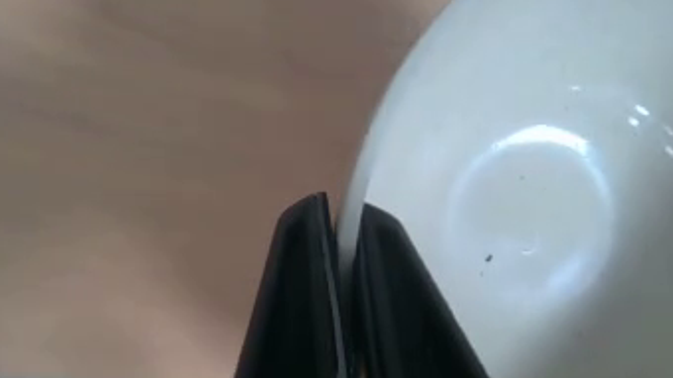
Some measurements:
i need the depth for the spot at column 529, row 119 I'd estimate 16.3 cm.
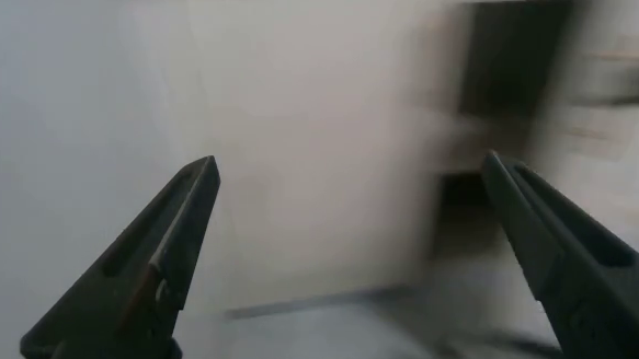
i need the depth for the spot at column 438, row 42 I'd estimate 48.5 cm.
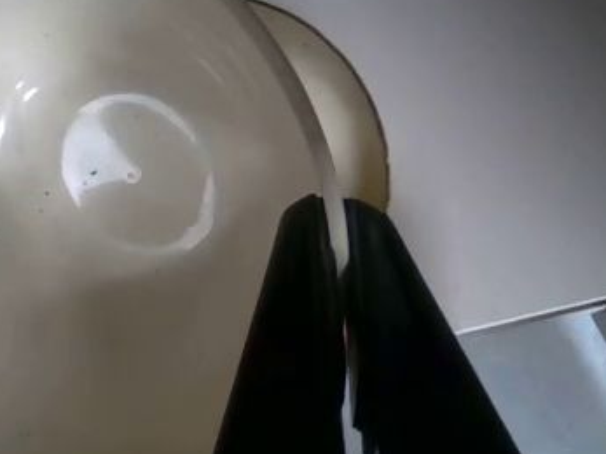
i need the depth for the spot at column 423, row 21 I'd estimate 20.6 cm.
